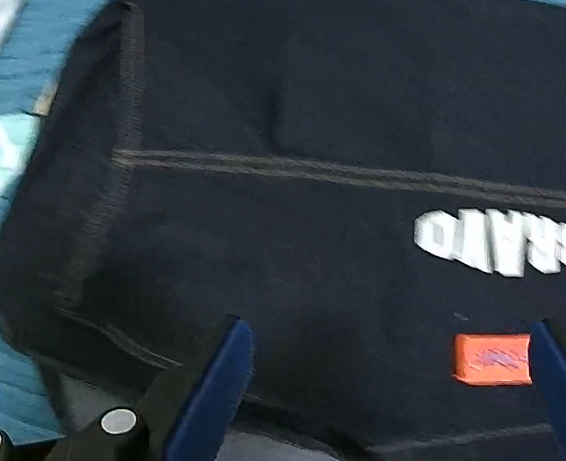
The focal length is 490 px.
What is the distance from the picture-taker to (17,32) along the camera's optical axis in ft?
1.092

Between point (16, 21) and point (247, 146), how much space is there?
25.6cm

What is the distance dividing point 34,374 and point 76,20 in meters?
0.249

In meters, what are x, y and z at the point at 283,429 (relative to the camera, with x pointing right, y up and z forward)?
(-0.003, -0.092, 0.216)

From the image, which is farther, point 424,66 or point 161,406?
point 424,66

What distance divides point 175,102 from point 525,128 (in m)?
0.199

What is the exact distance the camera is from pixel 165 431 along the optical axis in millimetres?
78

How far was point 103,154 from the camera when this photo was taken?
0.863 feet

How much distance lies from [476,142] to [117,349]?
21.4cm

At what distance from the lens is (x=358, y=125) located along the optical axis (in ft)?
0.834

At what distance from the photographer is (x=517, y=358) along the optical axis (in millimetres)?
208

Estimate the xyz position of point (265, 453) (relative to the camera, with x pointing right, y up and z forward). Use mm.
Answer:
(-13, -107, 221)

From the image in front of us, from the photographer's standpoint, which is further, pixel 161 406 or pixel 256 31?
pixel 256 31

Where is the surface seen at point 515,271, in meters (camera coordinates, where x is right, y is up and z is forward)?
(0.115, -0.022, 0.225)

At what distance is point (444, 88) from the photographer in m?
0.258

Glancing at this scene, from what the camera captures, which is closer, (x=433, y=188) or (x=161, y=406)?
(x=161, y=406)

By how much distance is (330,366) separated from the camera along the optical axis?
0.712ft

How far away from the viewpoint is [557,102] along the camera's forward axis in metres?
0.251

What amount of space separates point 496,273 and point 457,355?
0.155ft

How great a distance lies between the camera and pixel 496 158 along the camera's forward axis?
0.790 ft

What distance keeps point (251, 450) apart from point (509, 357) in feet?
0.432
